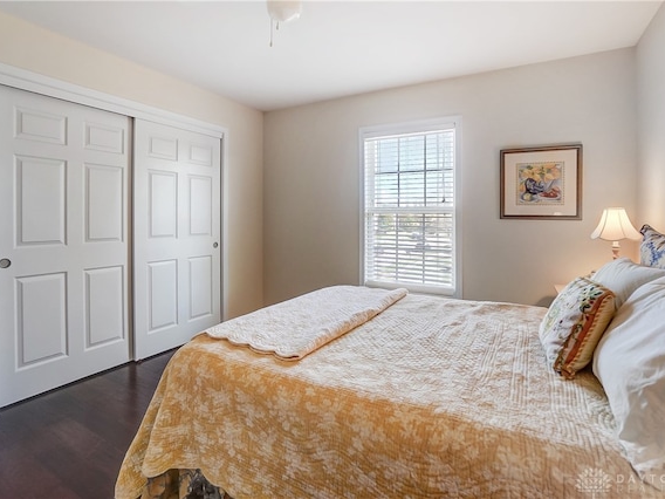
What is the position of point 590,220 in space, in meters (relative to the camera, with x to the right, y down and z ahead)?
(1.98, -0.22, 2.78)

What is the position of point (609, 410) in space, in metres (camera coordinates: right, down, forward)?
(0.72, 0.42, 0.94)

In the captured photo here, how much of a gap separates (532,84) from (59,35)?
3.49m

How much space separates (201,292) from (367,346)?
101 inches

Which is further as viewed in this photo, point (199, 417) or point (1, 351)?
point (1, 351)

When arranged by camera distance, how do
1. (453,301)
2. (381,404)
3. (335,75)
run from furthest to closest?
1. (335,75)
2. (453,301)
3. (381,404)

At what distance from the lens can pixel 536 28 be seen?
239 centimetres

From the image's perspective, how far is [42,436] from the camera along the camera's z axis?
1986 millimetres

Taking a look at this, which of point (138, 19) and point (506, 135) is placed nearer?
point (138, 19)

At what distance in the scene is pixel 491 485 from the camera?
2.73 ft

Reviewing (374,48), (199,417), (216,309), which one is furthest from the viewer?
(216,309)

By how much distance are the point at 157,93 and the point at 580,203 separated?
3553mm

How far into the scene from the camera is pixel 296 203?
400cm

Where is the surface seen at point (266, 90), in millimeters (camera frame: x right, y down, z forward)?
(-643, -1541, 3512)

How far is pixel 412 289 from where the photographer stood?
344 centimetres

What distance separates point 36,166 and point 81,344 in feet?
4.25

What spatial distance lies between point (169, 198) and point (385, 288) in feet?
7.13

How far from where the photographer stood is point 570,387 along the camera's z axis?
1097 mm

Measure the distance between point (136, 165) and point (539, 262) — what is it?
3383 millimetres

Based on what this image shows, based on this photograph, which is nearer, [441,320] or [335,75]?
[441,320]

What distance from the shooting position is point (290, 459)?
1.09 metres

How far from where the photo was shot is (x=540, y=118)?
289 centimetres

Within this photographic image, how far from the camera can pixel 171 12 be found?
2196mm
